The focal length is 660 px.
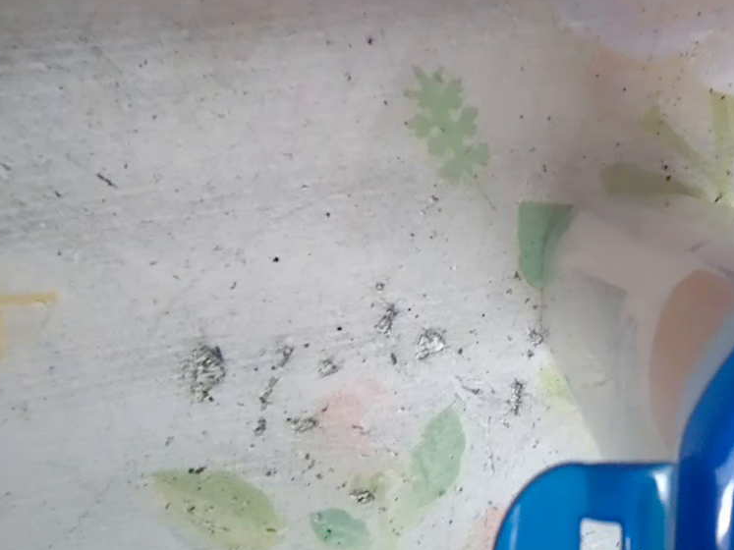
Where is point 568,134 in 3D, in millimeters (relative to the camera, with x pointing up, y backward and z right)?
(45, -213, 67)

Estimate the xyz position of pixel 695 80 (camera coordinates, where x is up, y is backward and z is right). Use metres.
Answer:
(0.064, -0.207, 0.112)

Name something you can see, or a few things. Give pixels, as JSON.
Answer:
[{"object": "clear plastic cup", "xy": [619, 324]}]

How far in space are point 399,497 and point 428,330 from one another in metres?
0.058

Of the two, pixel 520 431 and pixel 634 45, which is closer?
pixel 634 45

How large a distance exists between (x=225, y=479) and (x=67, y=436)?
4.7cm

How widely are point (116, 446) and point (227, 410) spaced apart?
3.4 centimetres

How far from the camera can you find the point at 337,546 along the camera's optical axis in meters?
0.245

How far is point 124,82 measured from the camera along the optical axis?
0.217m

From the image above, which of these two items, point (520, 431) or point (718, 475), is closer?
point (718, 475)

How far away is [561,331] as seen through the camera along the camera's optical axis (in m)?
0.223

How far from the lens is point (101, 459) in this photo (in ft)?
0.789

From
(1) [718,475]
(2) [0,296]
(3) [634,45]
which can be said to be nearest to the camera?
(1) [718,475]

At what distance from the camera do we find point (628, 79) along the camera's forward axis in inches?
8.20

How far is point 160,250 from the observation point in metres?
0.226

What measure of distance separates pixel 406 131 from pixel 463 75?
0.025 metres

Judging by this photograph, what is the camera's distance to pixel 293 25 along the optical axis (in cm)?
21.1

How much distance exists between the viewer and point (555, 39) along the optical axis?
0.208 meters
